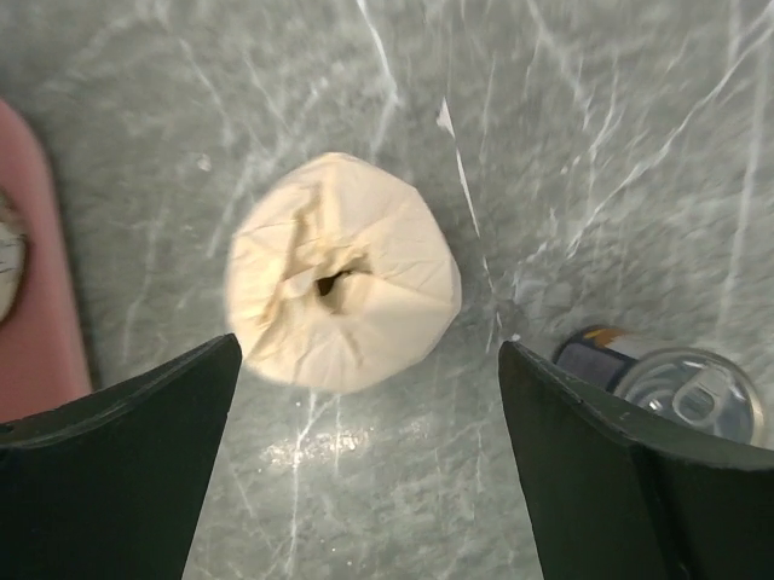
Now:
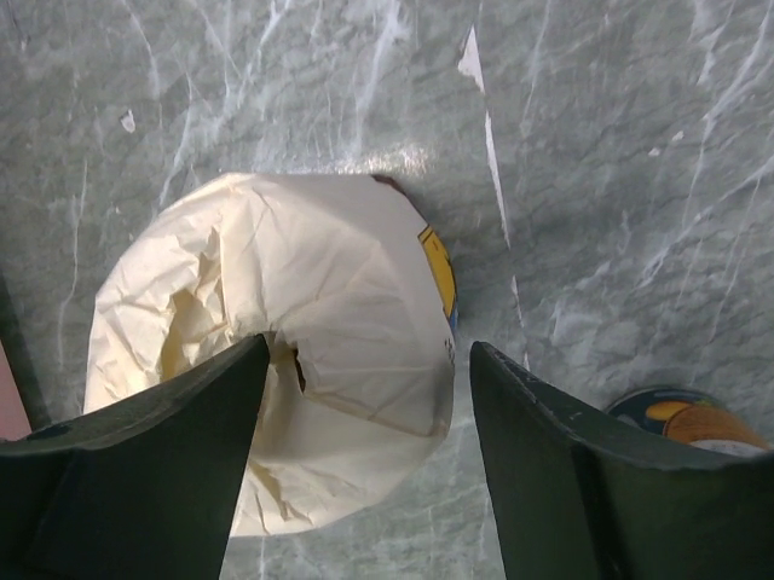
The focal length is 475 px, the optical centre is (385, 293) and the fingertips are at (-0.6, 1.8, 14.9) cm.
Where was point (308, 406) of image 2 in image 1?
[376, 284]
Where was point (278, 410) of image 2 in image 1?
[359, 293]
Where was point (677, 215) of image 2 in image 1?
[584, 209]
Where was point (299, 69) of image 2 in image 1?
[331, 125]
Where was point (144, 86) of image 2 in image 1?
[217, 138]
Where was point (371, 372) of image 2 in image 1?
[416, 264]
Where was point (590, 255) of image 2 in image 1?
[533, 238]
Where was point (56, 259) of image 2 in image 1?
[132, 268]
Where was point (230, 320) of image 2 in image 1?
[325, 233]
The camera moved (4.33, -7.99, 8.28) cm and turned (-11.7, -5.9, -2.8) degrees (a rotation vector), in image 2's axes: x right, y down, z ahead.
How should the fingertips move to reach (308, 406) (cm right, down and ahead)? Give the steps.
In image 1: (376, 284)
Lens distortion: small
Without the rotation = (376, 284) rotated by (11.7, 5.9, 2.8) degrees = (428, 186)
Shift in y = 186 - 406 = -220 px
Pixels from centre = 186 - 293 = -107 px
Depth = (focal length · move down - pixels from centre · move ahead) / shift = (475 · (-7.99) - (-107) · 8.28) / (-220) = (-3795.25 - (-885.96)) / (-220) = -2909.29 / (-220) = 13.2 cm
Right of the camera = (x - centre x) · depth / focal length = (308 - 385) · 13.2 / 475 = -2.1 cm
Down from the camera = (y - centre y) · depth / focal length = (406 - 293) · 13.2 / 475 = 3.1 cm
Offset = (right, down, depth) - fingertips = (-2.1, 3.1, 13.2) - (-0.6, 1.8, 14.9) = (-1.5, 1.3, -1.7) cm
Is that point where the fingertips would close? yes
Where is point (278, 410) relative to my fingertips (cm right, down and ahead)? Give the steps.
In image 1: (359, 293)
Lens distortion: small
Without the rotation = (359, 293) rotated by (11.7, 5.9, 2.8) degrees = (411, 195)
Shift in y = 195 - 410 = -215 px
Pixels from centre = 195 - 293 = -98 px
Depth = (focal length · move down - pixels from centre · move ahead) / shift = (475 · (-7.99) - (-98) · 8.28) / (-215) = (-3795.25 - (-811.44)) / (-215) = -2983.81 / (-215) = 13.9 cm
Right of the camera = (x - centre x) · depth / focal length = (278 - 385) · 13.9 / 475 = -3.1 cm
Down from the camera = (y - centre y) · depth / focal length = (410 - 293) · 13.9 / 475 = 3.4 cm
Offset = (right, down, depth) - fingertips = (-3.1, 3.4, 13.9) - (-0.6, 1.8, 14.9) = (-2.5, 1.6, -1.0) cm
Is that point where the fingertips would close? maybe
